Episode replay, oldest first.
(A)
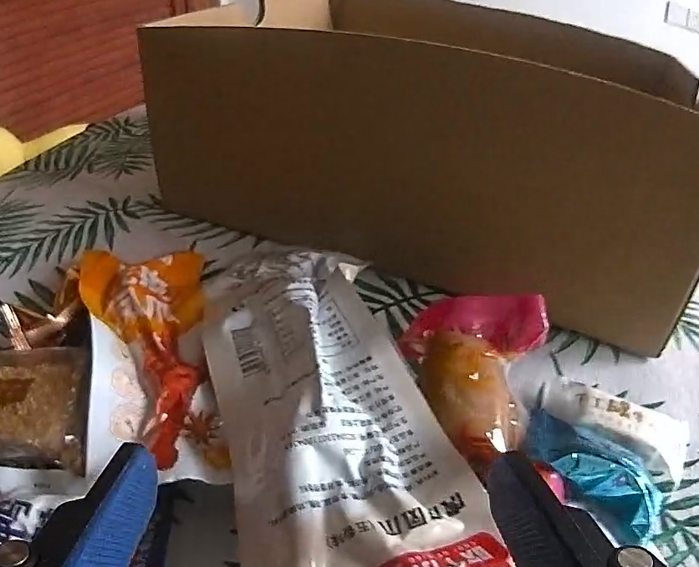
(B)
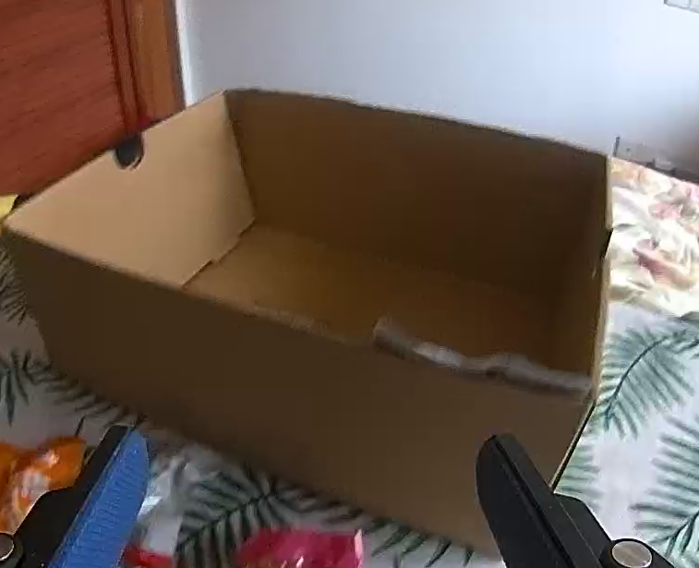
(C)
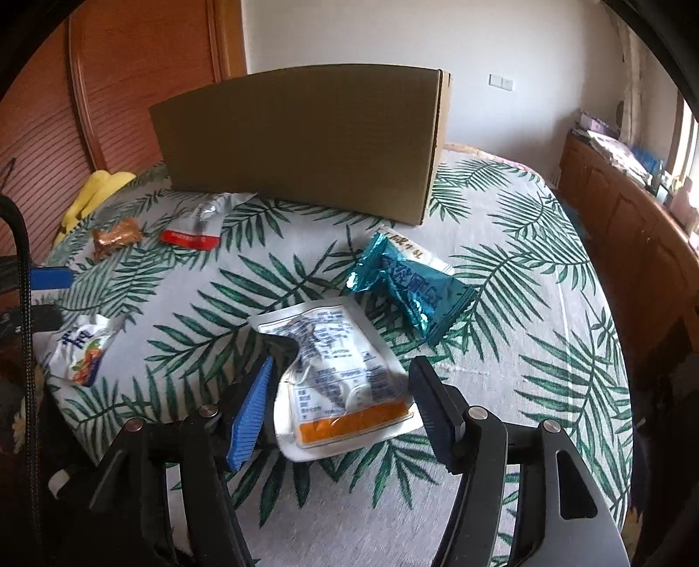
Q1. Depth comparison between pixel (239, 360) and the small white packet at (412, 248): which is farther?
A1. the small white packet at (412, 248)

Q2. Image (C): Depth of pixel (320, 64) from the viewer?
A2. 144 cm

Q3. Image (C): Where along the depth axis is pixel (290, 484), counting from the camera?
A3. 9 cm

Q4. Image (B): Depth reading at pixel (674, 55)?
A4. 159 cm

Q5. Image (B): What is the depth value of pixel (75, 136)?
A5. 111 cm

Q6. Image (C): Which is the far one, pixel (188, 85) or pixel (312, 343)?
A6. pixel (188, 85)

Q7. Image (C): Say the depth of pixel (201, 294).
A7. 16 cm

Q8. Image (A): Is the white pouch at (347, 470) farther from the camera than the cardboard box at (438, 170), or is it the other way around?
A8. the cardboard box

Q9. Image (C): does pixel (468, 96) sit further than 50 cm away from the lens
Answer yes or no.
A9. yes

